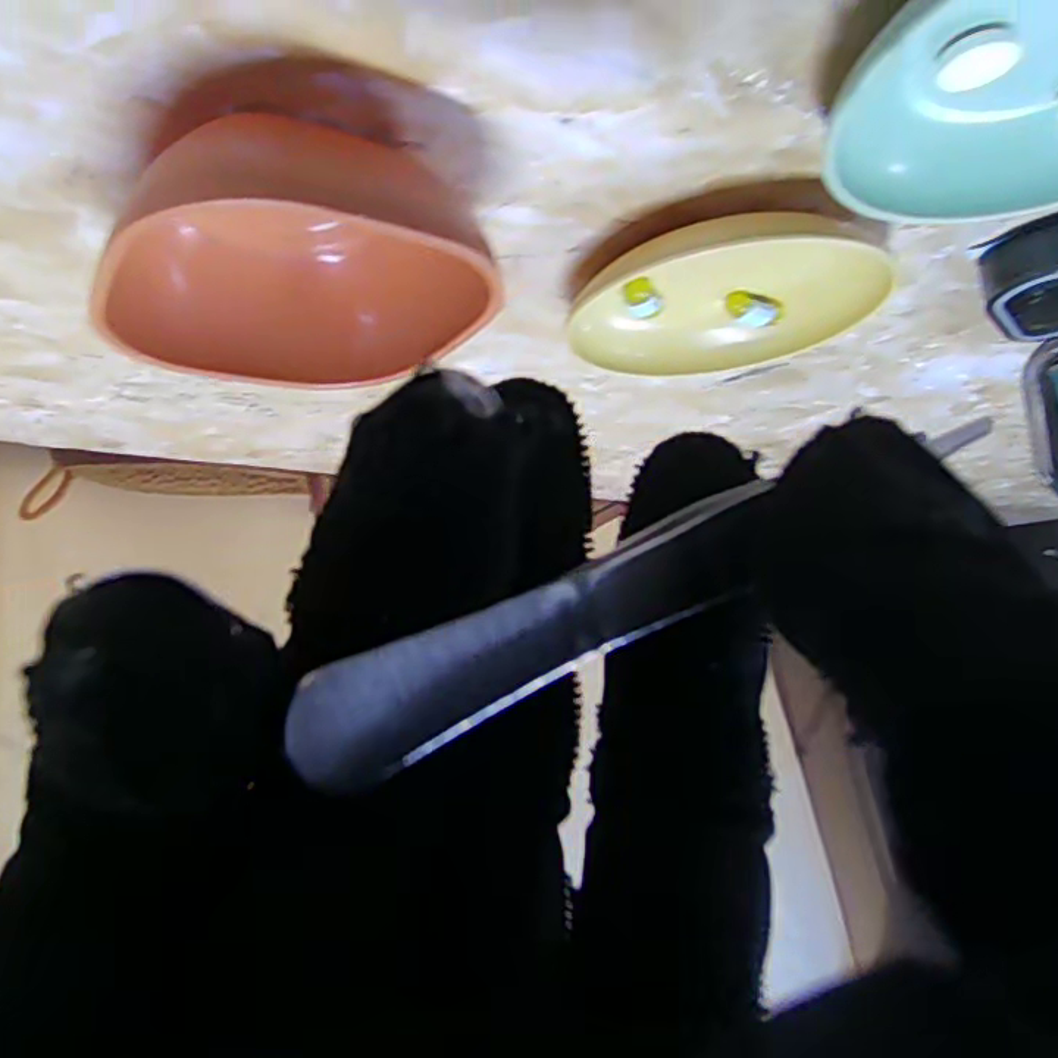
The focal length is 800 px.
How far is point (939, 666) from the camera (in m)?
0.06
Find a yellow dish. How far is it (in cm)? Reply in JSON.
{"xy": [748, 284], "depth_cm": 27.1}
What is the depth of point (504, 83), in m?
0.18
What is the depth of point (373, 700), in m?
0.07
